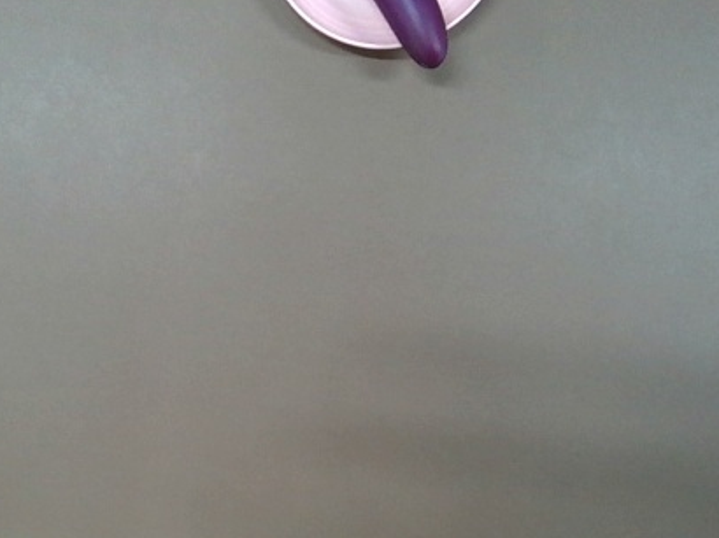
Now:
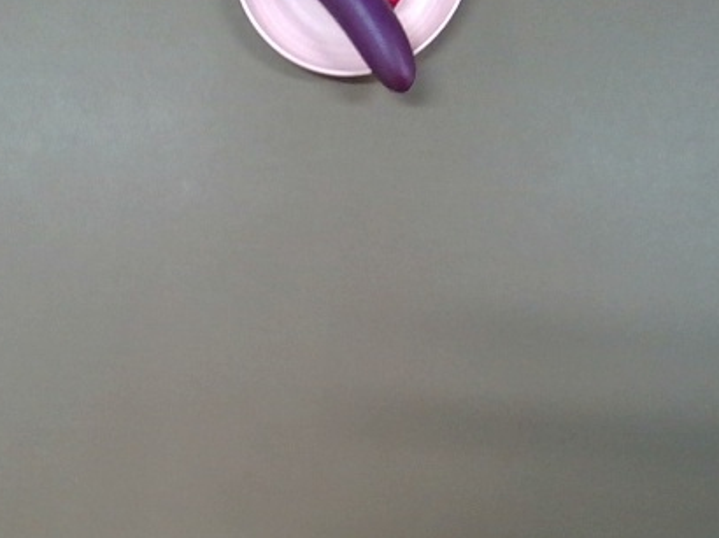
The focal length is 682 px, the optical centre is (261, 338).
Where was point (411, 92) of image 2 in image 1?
[440, 69]
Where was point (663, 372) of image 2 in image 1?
[677, 373]
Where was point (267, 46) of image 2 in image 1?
[292, 12]
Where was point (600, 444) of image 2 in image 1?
[610, 445]
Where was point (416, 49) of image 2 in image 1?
[449, 24]
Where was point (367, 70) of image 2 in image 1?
[396, 44]
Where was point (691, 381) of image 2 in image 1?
[705, 383]
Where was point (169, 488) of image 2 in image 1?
[163, 474]
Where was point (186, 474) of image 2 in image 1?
[182, 460]
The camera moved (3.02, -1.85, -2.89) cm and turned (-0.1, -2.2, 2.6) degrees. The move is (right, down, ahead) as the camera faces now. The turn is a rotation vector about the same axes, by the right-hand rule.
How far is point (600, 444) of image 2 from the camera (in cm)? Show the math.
Same point in image 1: (610, 445)
Lens distortion: small
Without the rotation = (610, 445) rotated by (0.1, 2.2, -2.6) degrees = (648, 429)
Shift in x = 648 − 600 = 48 px
Pixels from centre = 648 − 261 = 387 px
Depth = (focal length × move right − pixels from centre × move ahead) / shift = (682 × 3.02 − 387 × (-2.89)) / 48 = (2059.64 − (-1118.43)) / 48 = 3178.07 / 48 = 66.2 cm
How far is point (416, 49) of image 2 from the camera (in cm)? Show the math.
Same point in image 1: (449, 24)
Lens distortion: small
Without the rotation = (449, 24) rotated by (0.1, 2.2, -2.6) degrees = (463, 10)
Shift in x = 463 − 416 = 47 px
Pixels from centre = 463 − 261 = 202 px
Depth = (focal length × move right − pixels from centre × move ahead) / shift = (682 × 3.02 − 202 × (-2.89)) / 47 = (2059.64 − (-583.78)) / 47 = 2643.42 / 47 = 56.2 cm
